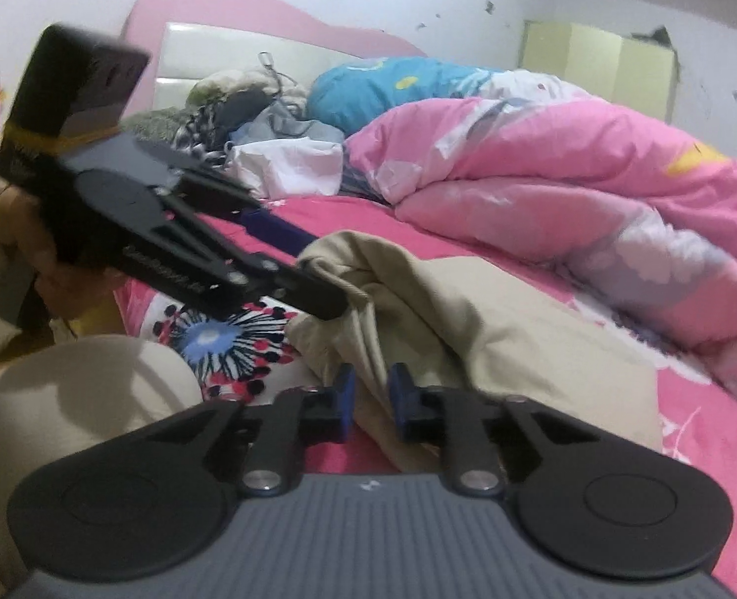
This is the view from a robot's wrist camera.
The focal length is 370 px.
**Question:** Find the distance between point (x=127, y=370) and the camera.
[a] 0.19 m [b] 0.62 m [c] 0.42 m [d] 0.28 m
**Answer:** a

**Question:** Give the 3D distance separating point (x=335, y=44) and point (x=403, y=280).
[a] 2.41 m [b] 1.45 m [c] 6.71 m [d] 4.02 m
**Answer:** b

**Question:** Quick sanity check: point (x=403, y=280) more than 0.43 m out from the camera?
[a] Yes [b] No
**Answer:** b

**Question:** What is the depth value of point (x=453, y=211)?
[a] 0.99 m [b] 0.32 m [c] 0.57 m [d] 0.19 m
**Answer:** c

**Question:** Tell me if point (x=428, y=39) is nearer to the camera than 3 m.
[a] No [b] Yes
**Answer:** b

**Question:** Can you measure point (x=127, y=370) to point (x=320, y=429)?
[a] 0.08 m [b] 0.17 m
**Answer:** b

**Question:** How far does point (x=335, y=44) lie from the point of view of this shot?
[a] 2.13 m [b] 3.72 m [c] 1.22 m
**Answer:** c

